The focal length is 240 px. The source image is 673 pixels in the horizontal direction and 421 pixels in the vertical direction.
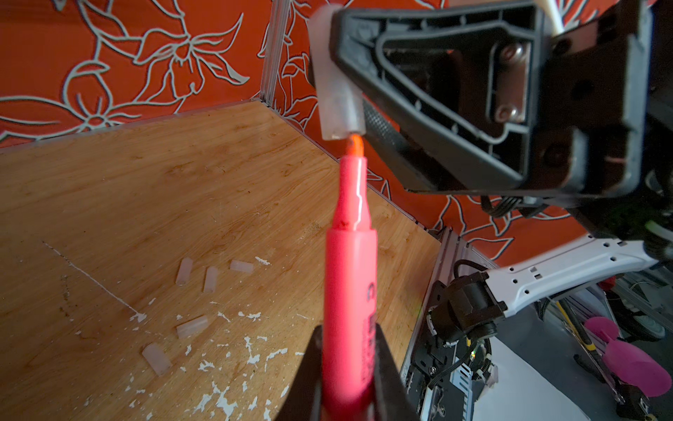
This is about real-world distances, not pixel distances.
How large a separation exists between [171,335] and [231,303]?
7.8cm

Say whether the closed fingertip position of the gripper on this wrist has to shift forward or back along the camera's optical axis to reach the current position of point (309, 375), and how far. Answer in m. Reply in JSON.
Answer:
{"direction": "back", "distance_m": 0.024}

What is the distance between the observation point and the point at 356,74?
0.234ft

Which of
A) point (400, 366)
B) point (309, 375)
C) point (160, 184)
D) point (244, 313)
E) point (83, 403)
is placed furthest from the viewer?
point (160, 184)

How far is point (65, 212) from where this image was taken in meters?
0.360

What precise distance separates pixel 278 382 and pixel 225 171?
404 mm

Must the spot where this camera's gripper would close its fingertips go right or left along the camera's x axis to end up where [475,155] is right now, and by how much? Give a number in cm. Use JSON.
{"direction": "right", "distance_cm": 4.7}

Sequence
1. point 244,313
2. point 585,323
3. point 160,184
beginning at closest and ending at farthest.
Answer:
point 244,313 < point 160,184 < point 585,323

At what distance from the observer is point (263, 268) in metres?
0.421

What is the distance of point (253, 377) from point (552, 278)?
43.9 cm

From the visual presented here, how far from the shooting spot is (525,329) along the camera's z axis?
0.560 metres

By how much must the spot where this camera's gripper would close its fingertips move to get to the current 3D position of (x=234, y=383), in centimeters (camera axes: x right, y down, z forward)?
(-14.0, 16.9, 21.3)

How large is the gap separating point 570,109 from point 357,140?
0.078m

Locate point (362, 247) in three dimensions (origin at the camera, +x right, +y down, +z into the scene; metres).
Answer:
(0.005, 0.011, 0.062)

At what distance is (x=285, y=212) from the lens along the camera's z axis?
521mm

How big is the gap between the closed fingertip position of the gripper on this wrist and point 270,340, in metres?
0.313

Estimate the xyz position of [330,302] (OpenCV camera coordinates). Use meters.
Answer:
(-0.003, 0.025, 0.063)

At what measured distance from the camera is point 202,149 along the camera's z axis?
21.55 inches

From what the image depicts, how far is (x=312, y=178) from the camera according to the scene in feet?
2.060

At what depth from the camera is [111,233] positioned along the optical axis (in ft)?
1.199

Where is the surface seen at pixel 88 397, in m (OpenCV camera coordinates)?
(-0.275, 0.197, 0.256)

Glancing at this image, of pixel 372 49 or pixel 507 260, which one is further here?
pixel 507 260

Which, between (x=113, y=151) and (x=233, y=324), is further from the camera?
(x=113, y=151)

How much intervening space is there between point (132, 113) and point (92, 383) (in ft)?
1.661

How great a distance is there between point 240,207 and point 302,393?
1.527ft

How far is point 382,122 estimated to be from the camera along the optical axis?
3.87 inches

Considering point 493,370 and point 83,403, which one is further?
point 493,370
